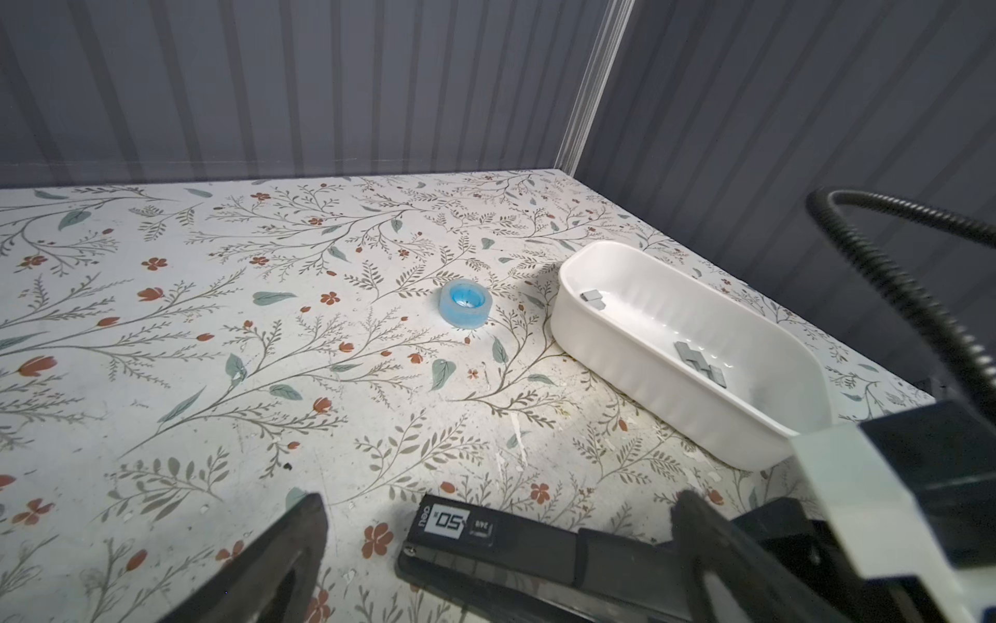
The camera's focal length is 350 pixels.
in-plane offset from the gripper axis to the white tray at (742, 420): right: 7.3 in / down: 3.9 in
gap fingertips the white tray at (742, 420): 9.9 in
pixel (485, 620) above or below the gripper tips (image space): below
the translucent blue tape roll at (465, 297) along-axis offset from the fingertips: 10.5 in
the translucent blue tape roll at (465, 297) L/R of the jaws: left
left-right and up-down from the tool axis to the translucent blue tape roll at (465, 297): left: 1.2 in / down: 2.4 in
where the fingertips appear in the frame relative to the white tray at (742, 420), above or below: below
